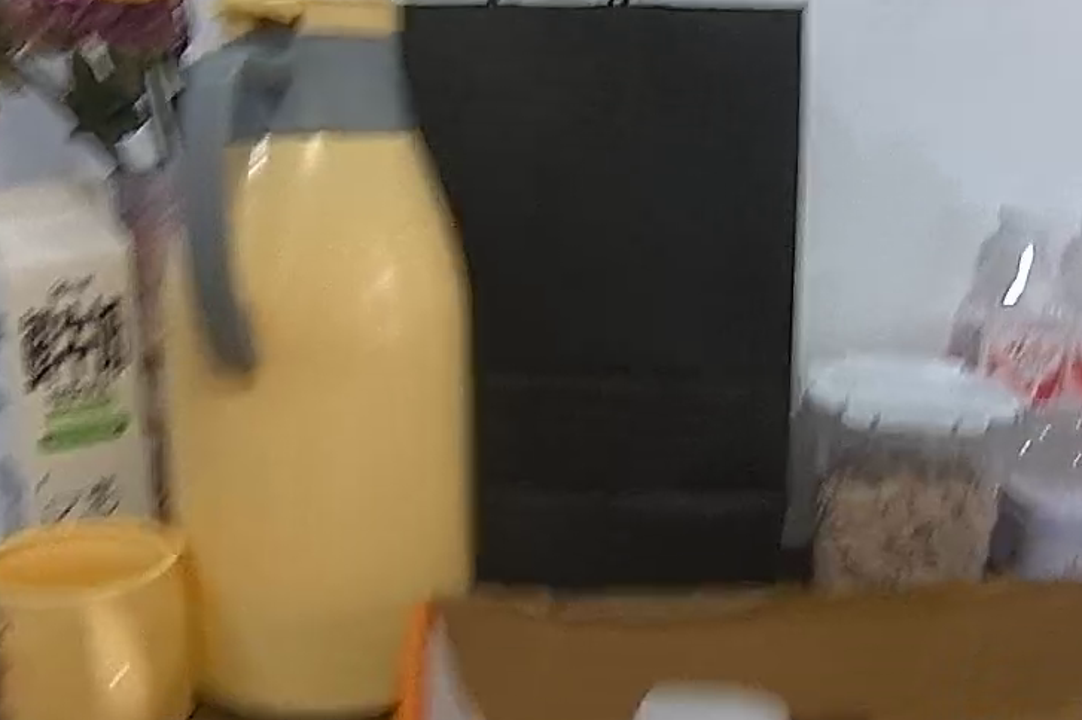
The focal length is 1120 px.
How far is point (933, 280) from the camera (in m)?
0.684
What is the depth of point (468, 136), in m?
0.563
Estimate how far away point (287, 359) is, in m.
0.433
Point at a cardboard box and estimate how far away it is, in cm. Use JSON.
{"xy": [520, 689], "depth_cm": 45.0}
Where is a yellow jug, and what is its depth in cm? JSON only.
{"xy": [313, 313], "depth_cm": 43.3}
